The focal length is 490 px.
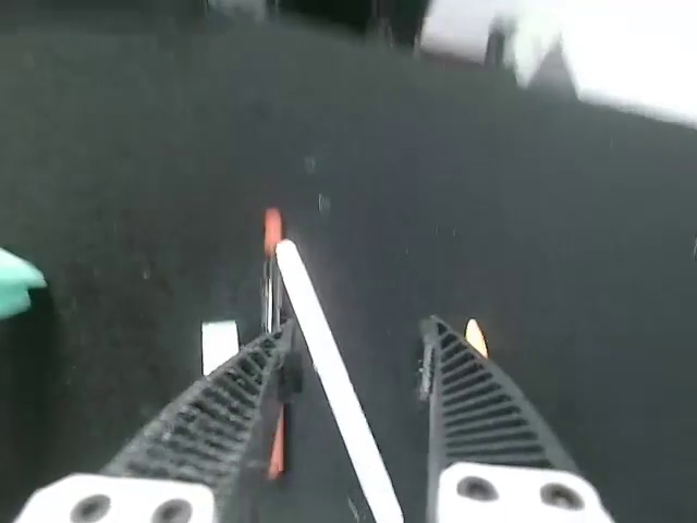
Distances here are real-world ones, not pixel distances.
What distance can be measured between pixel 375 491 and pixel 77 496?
0.165m

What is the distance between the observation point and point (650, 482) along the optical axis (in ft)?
0.762

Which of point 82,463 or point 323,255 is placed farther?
point 323,255

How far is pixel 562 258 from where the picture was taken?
29.2 centimetres

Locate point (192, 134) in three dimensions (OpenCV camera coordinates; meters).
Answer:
(-0.091, -0.072, 0.300)

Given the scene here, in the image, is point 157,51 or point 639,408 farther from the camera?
point 157,51

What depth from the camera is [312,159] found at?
305 mm

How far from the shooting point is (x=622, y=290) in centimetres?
28.6

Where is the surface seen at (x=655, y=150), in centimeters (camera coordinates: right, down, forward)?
(22.3, -7.4, 35.4)

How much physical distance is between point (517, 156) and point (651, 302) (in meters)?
0.120

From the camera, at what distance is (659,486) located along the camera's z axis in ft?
0.759

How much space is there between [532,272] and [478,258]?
0.031m

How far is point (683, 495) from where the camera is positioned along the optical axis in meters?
0.231

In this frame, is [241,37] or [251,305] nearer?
[251,305]

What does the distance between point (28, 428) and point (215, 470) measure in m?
0.171

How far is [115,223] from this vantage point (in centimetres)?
26.1

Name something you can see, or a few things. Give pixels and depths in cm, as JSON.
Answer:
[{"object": "white pen", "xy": [326, 381], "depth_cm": 23.4}]

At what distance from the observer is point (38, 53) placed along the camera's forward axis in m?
0.316
